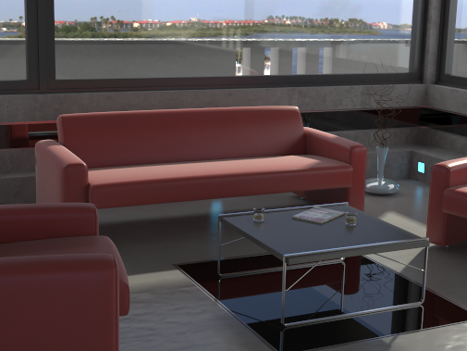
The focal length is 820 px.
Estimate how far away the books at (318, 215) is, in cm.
557.7
